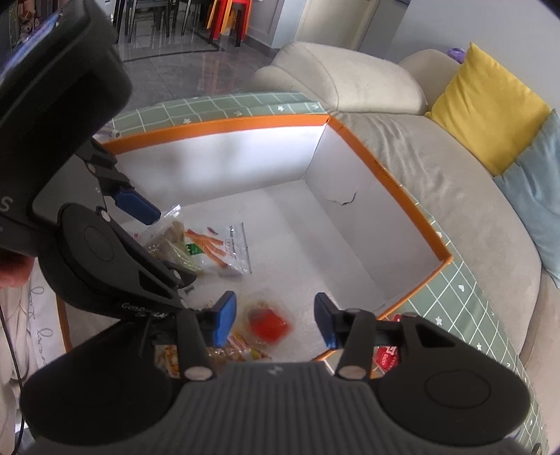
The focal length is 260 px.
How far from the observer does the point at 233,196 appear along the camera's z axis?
1.056ft

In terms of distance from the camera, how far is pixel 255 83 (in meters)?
0.675

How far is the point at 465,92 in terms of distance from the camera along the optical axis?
646 mm

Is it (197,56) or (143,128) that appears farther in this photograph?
(197,56)

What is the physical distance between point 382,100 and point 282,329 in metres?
0.742

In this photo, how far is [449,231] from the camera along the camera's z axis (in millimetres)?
421

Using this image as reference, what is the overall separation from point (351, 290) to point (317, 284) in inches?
1.68

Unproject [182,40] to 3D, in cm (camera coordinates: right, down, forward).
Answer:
(-88.5, -185.1, 184.0)

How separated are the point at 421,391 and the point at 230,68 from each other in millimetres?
1983

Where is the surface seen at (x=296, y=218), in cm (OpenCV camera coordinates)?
(2.6, -2.2, 32.5)

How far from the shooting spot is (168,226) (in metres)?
0.211

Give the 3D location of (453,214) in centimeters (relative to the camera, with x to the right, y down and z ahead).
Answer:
(36.0, -4.5, 44.5)

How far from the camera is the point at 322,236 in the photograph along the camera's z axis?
31.9 centimetres

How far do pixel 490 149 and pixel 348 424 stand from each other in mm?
999

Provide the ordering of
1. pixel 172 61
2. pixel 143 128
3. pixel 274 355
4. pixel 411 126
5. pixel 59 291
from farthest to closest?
pixel 172 61 → pixel 411 126 → pixel 143 128 → pixel 274 355 → pixel 59 291

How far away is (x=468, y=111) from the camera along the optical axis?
0.662 metres

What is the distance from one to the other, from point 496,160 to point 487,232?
0.426 meters

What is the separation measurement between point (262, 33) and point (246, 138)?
7.187 feet

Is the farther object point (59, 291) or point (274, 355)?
point (274, 355)

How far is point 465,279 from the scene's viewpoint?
0.356 m

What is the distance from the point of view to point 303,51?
0.614 meters

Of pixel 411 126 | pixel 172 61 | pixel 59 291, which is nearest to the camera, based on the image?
pixel 59 291
